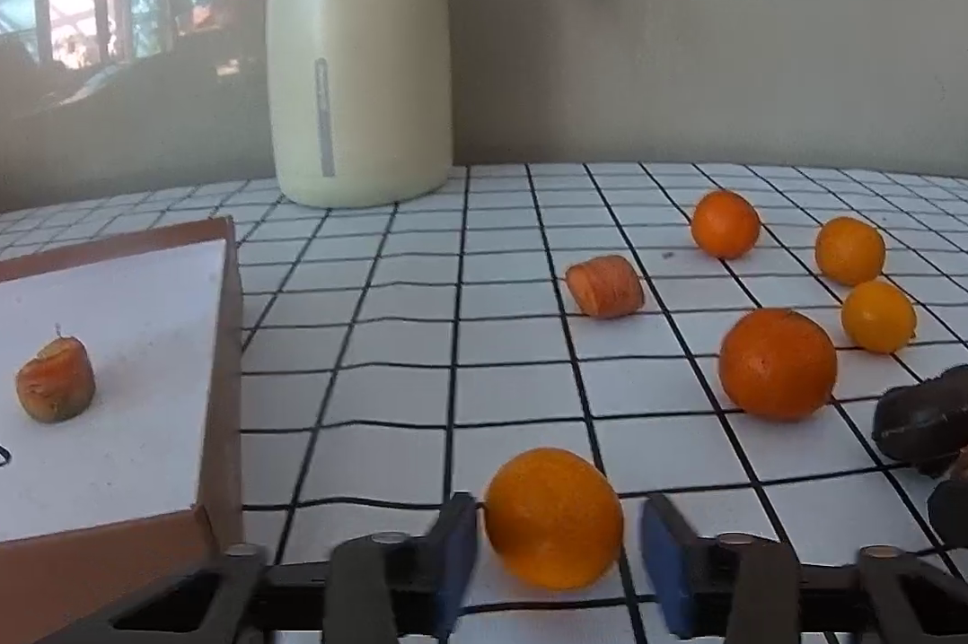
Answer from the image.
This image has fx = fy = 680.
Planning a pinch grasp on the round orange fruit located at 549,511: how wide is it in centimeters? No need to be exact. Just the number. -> 3
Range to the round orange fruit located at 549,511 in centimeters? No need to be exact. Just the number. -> 15
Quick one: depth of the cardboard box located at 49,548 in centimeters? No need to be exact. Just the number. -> 10
